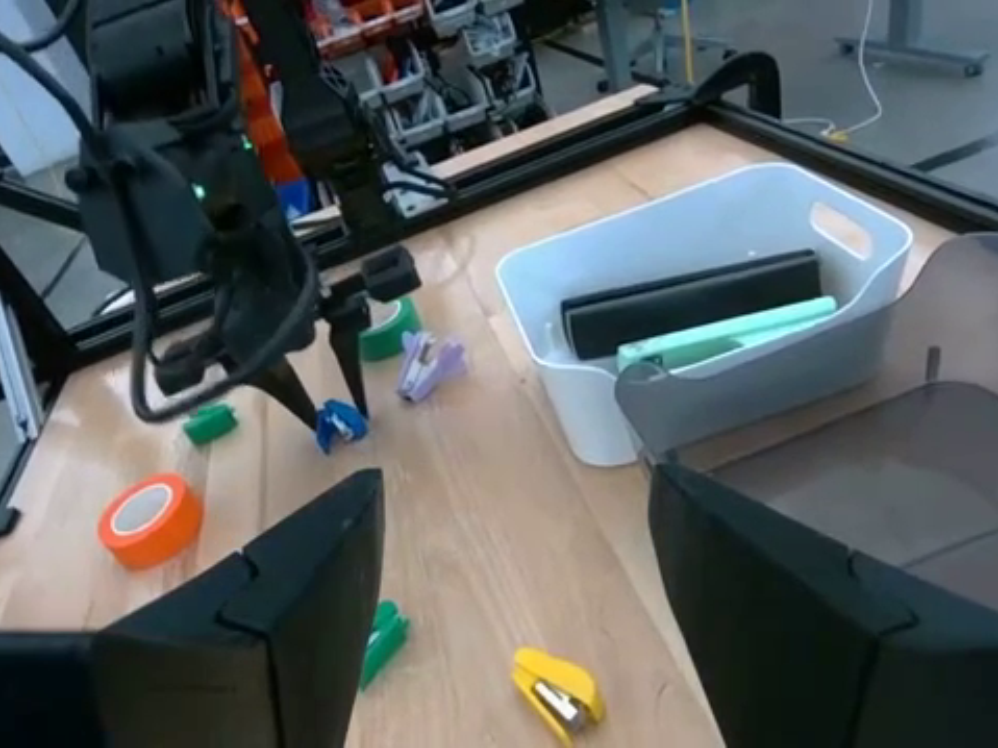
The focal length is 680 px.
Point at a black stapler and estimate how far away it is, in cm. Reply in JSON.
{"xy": [686, 301], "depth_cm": 39.8}
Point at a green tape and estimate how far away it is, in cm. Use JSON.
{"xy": [392, 326], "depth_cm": 52.4}
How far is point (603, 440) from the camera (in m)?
0.359
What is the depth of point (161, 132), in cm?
33.1
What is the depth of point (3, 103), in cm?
446.0
